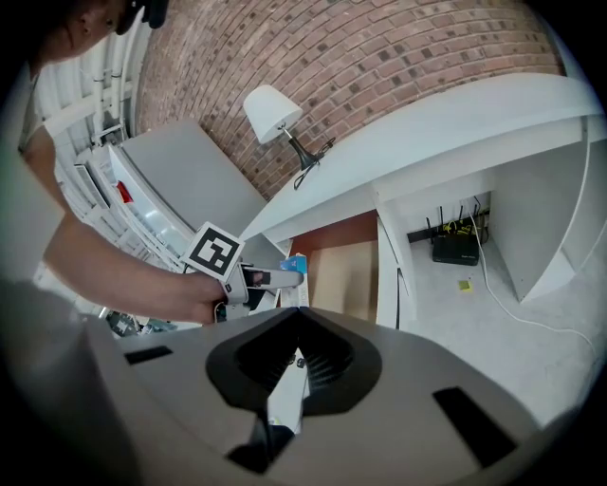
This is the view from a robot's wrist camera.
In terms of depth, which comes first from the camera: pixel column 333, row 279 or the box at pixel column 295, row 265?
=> the box at pixel column 295, row 265
